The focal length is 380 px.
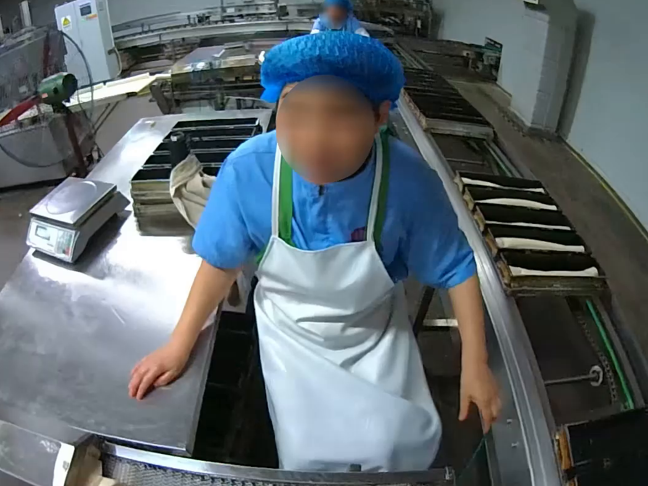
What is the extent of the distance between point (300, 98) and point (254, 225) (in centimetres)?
30.0

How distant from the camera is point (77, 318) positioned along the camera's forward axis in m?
0.857

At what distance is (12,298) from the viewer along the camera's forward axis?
929 mm

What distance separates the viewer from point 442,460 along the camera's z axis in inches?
69.00

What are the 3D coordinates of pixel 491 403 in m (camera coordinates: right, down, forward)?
(0.358, 0.326, 0.688)

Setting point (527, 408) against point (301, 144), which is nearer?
point (301, 144)

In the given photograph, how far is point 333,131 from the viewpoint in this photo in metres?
0.522

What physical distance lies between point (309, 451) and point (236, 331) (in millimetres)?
502

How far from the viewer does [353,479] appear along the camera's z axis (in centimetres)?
63.0

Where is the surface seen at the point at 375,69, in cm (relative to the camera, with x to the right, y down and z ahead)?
(7.3, -23.5, 47.3)

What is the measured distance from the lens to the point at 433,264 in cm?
78.5

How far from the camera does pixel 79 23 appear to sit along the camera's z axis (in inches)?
152.80

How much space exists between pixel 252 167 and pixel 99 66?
15.959 ft

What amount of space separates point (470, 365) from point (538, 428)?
210mm

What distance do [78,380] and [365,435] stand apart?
71.1 cm

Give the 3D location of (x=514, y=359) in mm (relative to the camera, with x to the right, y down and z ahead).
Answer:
(445, 257, 765)

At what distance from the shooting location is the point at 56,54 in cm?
348.3

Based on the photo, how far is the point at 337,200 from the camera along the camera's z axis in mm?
689

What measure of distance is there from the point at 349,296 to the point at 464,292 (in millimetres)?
257
